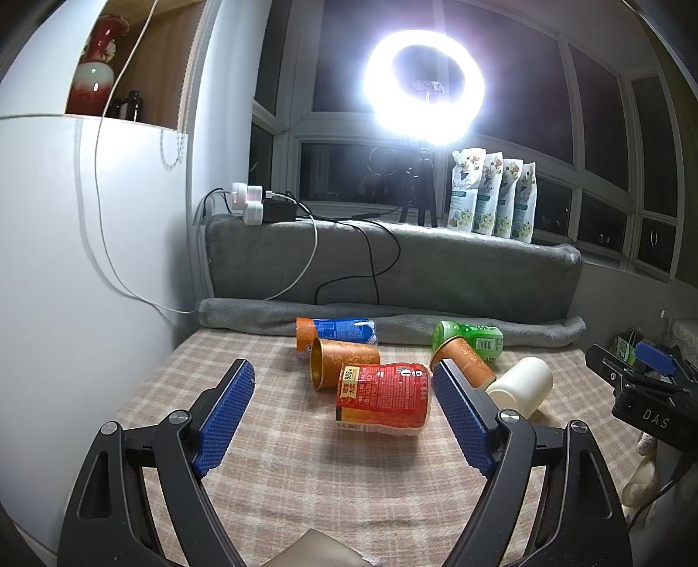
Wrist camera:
the spot at pixel <388, 212> vs the spot at pixel <156, 123> closest: The spot at pixel <156, 123>.
distance from the spot at pixel <169, 213> to the spot at pixel <257, 261>: 205 millimeters.
lens-to-spot at pixel <438, 115> distance: 467 millimeters.
proximity winner the spot at pixel <552, 229> vs the spot at pixel <257, 261>: The spot at pixel <257, 261>.
the spot at pixel <169, 213> camera depth: 417 millimeters.
straight-line distance the spot at pixel <173, 204> to the spot at pixel <388, 212>: 954 millimeters.
the spot at pixel <173, 204> camera range: 426 millimeters.
real distance the spot at pixel <552, 229> to the spot at pixel <156, 123>: 1742 millimeters.
